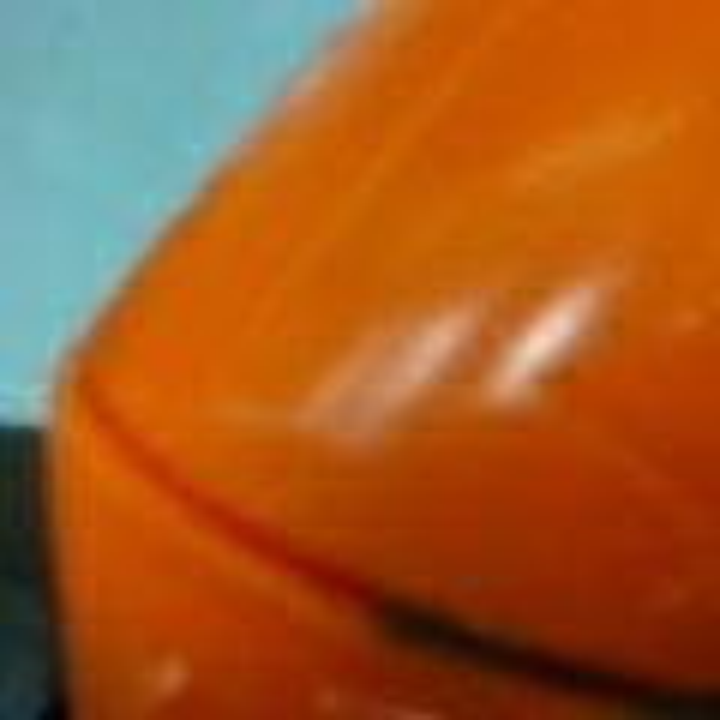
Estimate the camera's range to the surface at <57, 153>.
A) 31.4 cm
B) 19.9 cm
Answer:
A)
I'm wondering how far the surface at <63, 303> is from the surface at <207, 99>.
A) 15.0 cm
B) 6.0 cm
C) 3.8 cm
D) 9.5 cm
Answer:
D)
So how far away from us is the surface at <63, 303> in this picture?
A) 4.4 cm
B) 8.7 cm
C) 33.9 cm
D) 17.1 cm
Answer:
C)
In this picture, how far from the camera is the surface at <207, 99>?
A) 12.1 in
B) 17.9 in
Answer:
A)
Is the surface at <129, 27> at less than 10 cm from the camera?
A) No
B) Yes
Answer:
A)
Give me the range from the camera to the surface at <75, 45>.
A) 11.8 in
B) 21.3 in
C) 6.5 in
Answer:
A)
